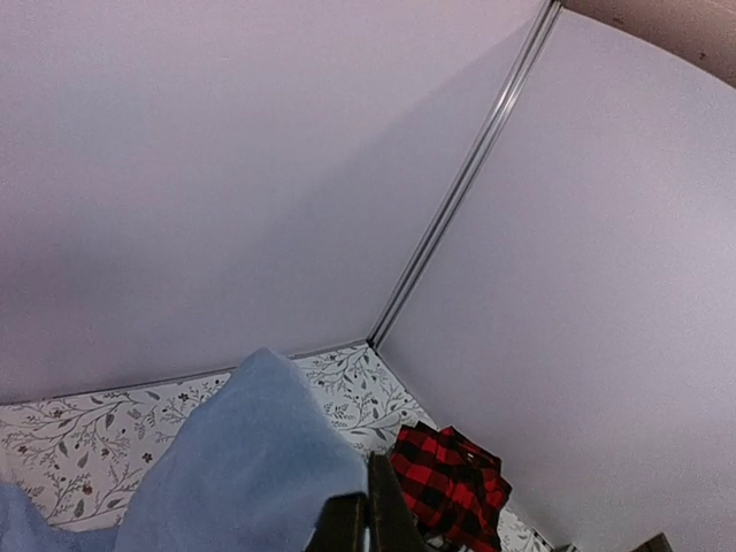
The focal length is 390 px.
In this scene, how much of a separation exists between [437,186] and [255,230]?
406 mm

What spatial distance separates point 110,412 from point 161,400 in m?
0.10

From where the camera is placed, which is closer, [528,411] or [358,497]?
[358,497]

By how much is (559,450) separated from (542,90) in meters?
0.75

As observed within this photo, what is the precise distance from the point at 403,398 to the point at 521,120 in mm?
676

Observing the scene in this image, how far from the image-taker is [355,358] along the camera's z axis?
3.077ft

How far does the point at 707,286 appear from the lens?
49.2 centimetres

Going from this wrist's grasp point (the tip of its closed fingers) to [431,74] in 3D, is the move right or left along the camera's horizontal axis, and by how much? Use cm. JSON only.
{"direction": "right", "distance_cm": 11.3}

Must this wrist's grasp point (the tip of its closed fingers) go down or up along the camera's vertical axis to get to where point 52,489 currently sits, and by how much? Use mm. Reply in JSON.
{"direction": "down", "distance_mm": 267}

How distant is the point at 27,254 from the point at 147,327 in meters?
0.24

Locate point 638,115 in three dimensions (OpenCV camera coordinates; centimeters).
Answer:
(50.1, -28.5, 55.8)

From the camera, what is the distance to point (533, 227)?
73.6 centimetres

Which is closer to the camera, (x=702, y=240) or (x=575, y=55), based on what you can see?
(x=702, y=240)

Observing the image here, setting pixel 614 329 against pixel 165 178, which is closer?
pixel 165 178

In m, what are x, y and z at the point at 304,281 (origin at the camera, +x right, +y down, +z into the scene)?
(-0.116, 0.019, 0.742)

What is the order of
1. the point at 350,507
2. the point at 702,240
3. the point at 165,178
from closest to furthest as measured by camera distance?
1. the point at 350,507
2. the point at 165,178
3. the point at 702,240

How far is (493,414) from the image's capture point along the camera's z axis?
80.6 centimetres

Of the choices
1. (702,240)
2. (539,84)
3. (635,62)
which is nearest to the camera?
(702,240)

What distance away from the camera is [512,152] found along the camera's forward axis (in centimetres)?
75.8

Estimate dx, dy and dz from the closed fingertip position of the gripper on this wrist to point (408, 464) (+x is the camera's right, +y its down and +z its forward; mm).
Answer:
(77, 286, 534)

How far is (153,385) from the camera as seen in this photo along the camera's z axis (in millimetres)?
630

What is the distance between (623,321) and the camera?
607mm

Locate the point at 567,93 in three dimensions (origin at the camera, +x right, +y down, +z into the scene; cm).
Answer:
(40.4, -35.3, 65.6)

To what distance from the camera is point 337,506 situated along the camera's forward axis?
6.8 centimetres

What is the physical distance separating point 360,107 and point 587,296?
528 mm

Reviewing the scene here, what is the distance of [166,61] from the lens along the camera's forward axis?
35.6 centimetres

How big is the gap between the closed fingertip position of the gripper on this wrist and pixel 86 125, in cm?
45.2
